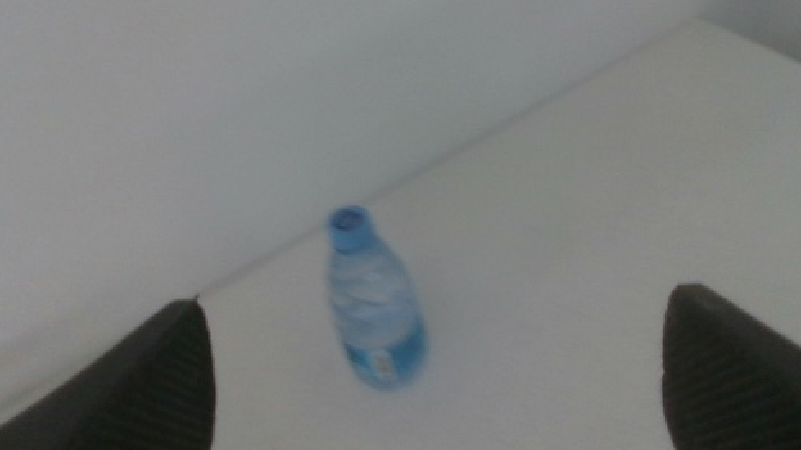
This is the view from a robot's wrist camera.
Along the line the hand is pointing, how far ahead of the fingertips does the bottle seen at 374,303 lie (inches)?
13.8 inches

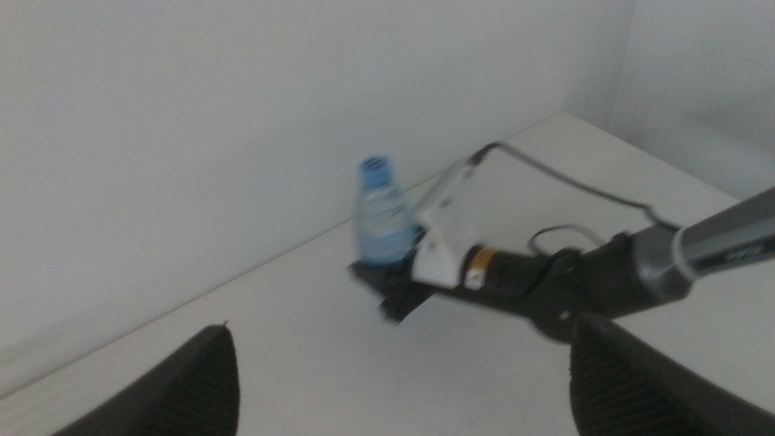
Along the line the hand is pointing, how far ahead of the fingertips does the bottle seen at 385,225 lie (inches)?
14.9 inches

